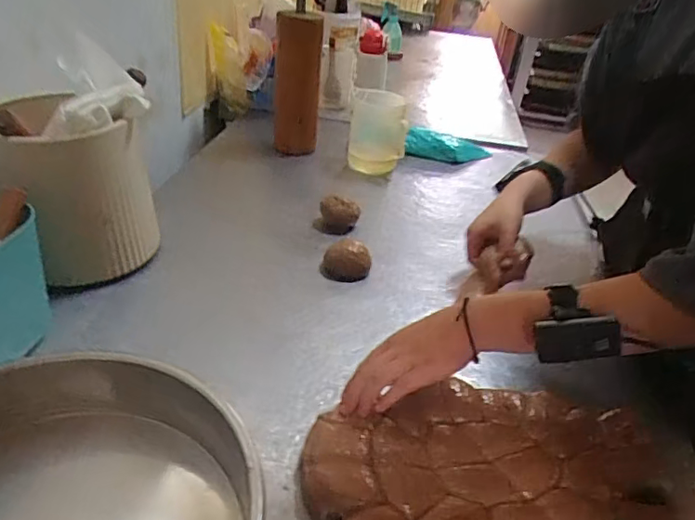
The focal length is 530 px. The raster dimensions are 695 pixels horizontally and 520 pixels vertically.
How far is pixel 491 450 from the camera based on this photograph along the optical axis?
0.520 metres

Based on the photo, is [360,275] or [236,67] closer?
[360,275]

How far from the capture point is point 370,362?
0.531 m

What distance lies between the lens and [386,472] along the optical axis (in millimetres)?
480

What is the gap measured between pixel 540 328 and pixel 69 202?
54.1 centimetres

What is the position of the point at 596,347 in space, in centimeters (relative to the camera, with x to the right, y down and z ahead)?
(21.7, 7.7, 46.7)

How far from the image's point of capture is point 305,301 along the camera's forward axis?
2.338 feet

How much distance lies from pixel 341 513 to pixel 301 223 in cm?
52.5

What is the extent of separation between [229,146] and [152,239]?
1.094 ft

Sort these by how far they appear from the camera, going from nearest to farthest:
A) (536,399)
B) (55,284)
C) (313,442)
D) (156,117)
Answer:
(313,442) → (536,399) → (55,284) → (156,117)

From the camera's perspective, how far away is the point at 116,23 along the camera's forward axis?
3.618ft

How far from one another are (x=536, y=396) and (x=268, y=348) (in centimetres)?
30.6

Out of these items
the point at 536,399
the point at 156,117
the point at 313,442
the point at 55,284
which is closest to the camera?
the point at 313,442

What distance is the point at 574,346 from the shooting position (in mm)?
471

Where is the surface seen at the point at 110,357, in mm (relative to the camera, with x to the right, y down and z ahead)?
(-222, 91, 499)

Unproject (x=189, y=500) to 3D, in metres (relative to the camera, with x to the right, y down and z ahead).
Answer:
(-0.162, 0.246, 0.547)

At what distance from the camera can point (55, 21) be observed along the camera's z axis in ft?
2.072

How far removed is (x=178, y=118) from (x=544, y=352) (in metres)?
0.985

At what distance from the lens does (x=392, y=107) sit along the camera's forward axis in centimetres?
105.0

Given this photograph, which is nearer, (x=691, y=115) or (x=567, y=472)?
(x=567, y=472)

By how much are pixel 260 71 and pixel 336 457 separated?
0.957 m

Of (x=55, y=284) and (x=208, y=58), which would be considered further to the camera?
(x=208, y=58)

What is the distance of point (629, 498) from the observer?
1.623 feet
